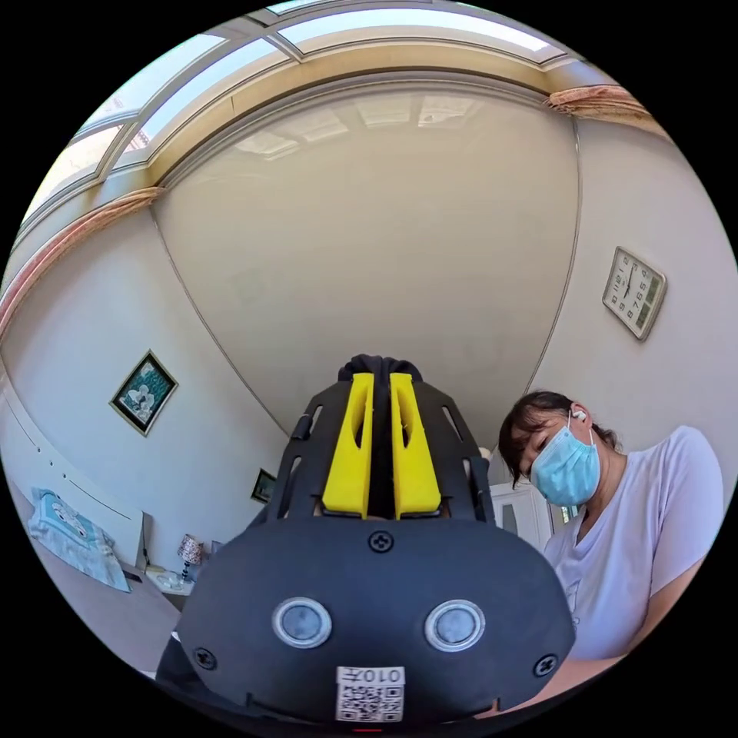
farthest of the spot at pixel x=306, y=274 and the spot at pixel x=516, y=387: the spot at pixel x=516, y=387
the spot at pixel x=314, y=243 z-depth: 1.5 metres
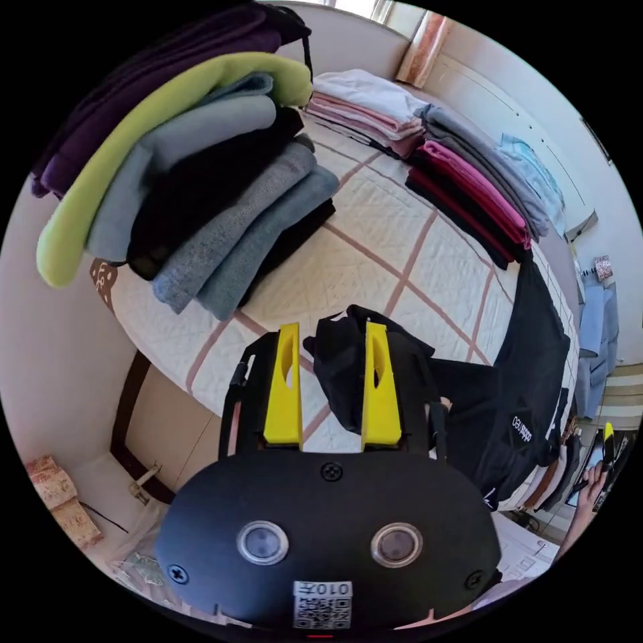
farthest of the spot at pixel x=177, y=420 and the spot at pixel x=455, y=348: the spot at pixel x=177, y=420
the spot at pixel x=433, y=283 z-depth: 0.3 metres
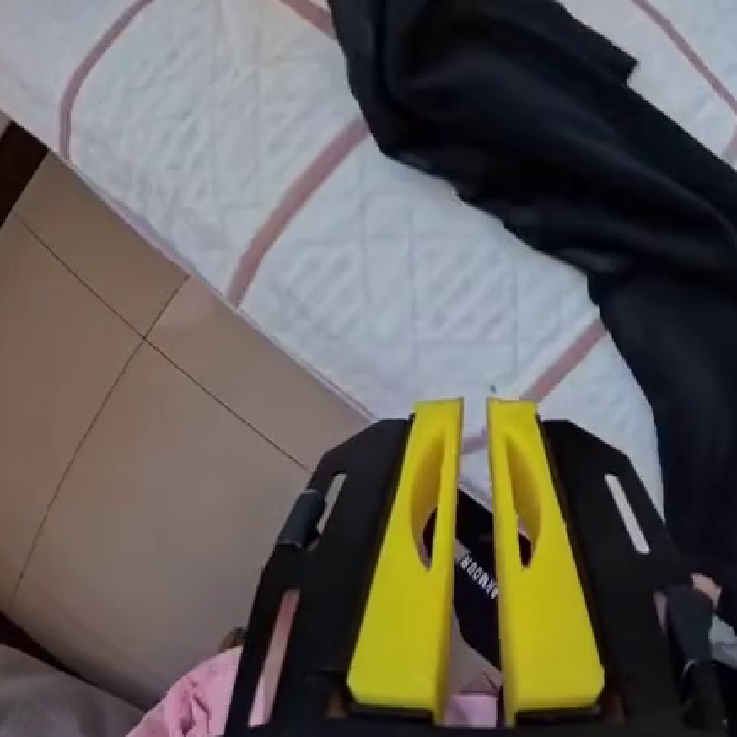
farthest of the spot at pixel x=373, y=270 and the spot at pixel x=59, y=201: the spot at pixel x=59, y=201
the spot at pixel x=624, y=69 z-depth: 0.2 metres
